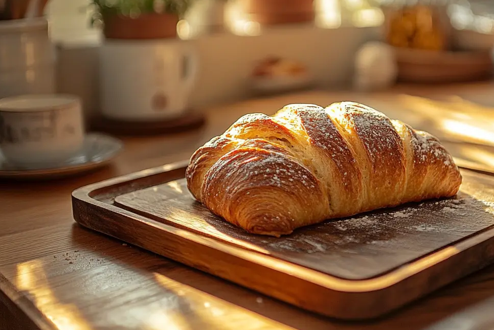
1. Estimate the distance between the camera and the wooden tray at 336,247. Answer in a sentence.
The wooden tray at 336,247 has a depth from the camera of 31.6 inches.
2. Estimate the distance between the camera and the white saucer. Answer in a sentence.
The white saucer has a depth from the camera of 40.3 inches.
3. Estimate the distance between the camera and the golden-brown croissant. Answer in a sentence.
The golden-brown croissant has a depth from the camera of 33.3 inches.
